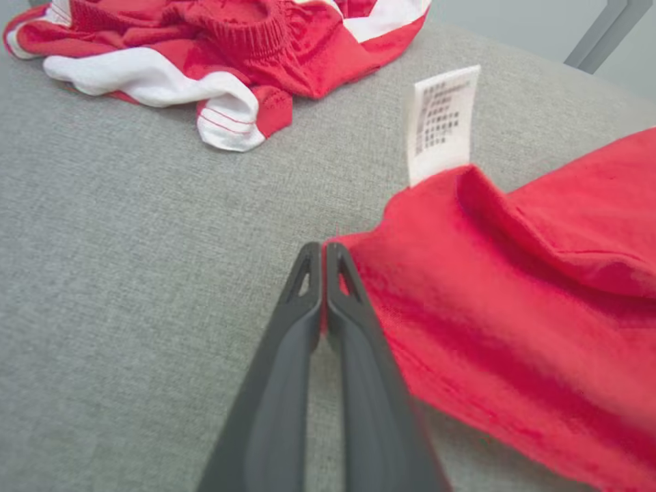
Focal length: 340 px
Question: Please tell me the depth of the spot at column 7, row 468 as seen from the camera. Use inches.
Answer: Roughly 4.1 in.

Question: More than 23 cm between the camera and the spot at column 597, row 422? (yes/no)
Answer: no

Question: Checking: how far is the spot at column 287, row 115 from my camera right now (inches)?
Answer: Roughly 7.4 in from the viewpoint.

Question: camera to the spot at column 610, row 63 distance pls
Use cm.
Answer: Estimated at 62.0 cm.

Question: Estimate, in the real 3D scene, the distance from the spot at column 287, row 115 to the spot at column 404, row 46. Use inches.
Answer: Roughly 5.2 in in a straight line.

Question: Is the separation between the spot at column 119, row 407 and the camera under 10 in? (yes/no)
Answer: yes

